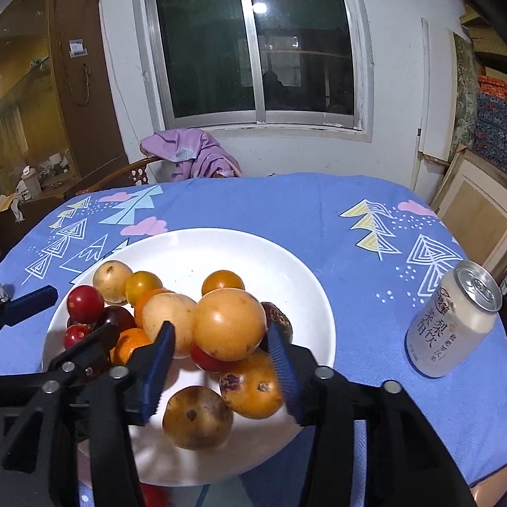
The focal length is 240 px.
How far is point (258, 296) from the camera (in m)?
0.230
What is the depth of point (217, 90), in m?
1.074
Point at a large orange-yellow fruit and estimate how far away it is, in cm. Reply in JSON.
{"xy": [196, 419], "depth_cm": 12.1}
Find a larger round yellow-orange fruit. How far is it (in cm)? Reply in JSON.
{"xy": [229, 317], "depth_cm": 11.0}
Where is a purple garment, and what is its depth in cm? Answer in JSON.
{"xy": [196, 153], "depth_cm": 90.3}
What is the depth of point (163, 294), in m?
0.159
